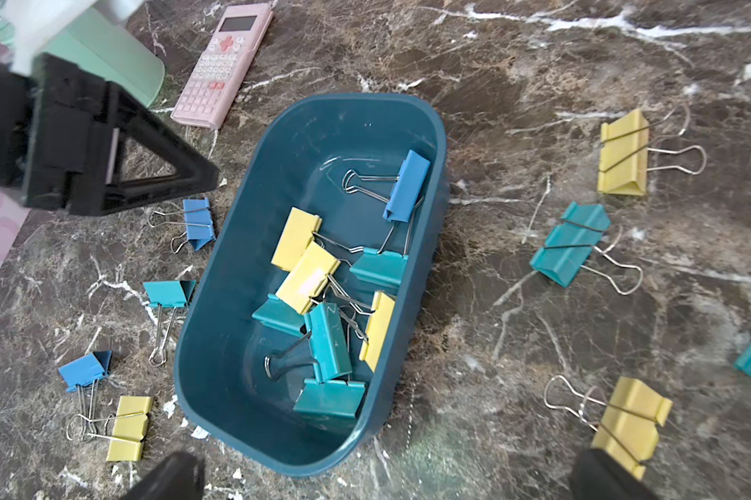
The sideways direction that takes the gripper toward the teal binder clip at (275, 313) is left.
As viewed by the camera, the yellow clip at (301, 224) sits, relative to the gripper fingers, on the left.
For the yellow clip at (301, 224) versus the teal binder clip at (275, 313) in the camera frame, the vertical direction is up.
